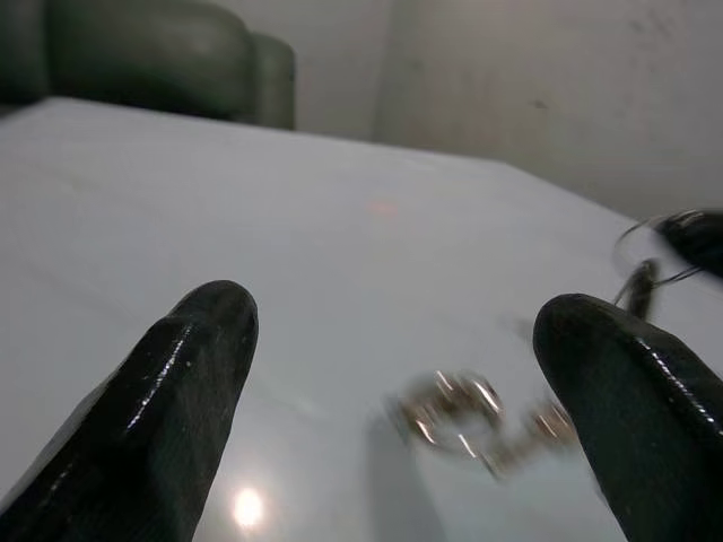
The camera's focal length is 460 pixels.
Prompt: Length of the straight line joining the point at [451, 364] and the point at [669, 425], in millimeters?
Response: Around 170 millimeters.

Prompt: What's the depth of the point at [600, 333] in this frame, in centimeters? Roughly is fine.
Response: Around 8 centimeters.

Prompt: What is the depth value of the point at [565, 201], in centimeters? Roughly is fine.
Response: Around 75 centimeters.

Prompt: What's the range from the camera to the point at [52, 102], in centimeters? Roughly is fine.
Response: Around 63 centimeters.

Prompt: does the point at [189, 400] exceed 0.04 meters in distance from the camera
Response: Yes.

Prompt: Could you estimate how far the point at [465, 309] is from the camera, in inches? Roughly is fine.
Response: Around 11 inches.

